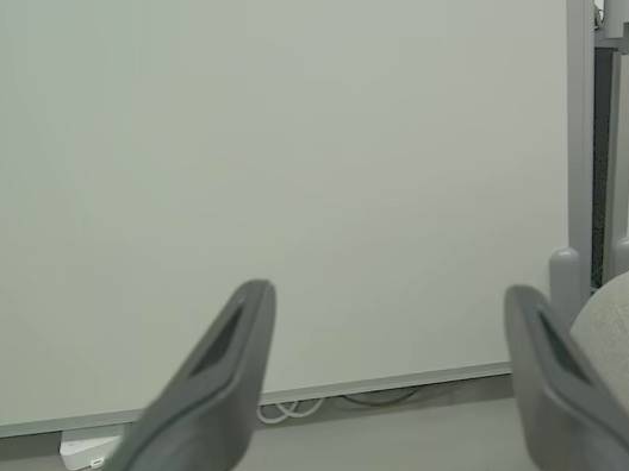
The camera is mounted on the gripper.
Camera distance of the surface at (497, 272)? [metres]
~0.720 metres
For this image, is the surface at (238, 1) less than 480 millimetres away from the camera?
no
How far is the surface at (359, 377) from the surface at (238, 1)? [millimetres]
~492 millimetres
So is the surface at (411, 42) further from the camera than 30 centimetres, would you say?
yes
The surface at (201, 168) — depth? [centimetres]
~70.3 centimetres
